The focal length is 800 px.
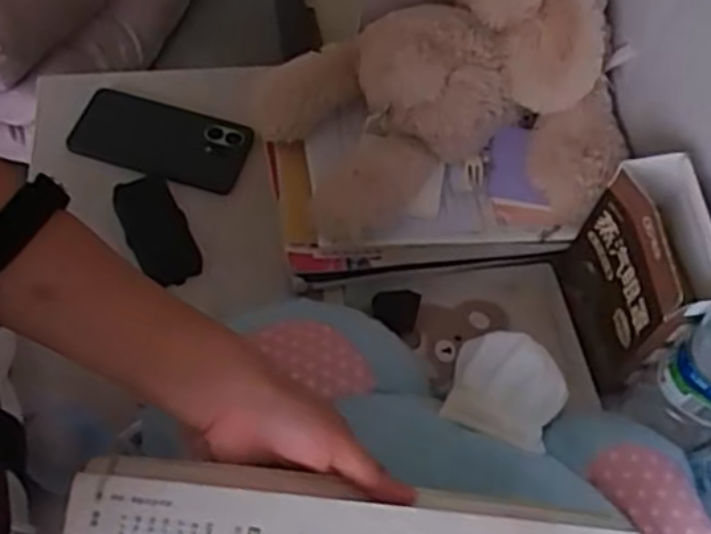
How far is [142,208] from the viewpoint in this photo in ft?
2.296

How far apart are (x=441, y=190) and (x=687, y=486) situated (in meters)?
0.300

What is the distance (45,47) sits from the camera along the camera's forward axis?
3.176ft

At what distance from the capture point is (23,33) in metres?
0.916

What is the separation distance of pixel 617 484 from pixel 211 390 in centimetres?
30.2

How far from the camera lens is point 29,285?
1.371 feet

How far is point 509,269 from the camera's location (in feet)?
2.319

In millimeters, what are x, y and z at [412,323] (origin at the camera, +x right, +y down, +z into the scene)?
(47, 47, 669)

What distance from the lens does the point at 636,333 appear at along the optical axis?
0.596 meters

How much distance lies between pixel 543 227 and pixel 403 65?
7.06 inches

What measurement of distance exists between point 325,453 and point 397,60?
1.155 ft

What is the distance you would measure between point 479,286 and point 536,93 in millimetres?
170

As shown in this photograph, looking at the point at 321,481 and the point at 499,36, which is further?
the point at 499,36

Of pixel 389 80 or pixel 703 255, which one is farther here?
pixel 389 80

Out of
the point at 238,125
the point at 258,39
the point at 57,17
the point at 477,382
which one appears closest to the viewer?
the point at 477,382

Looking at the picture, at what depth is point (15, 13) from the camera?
89.4 centimetres

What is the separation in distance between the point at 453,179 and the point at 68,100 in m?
0.391

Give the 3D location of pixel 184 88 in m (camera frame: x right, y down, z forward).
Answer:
(-0.168, -0.176, 0.777)

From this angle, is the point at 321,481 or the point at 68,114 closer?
the point at 321,481

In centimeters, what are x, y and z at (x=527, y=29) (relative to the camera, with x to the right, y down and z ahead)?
(14.0, -19.4, 65.5)

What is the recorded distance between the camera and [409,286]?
2.274 ft

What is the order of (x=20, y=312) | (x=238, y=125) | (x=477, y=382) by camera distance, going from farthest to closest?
1. (x=238, y=125)
2. (x=477, y=382)
3. (x=20, y=312)

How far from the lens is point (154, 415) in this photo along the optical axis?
0.625 meters
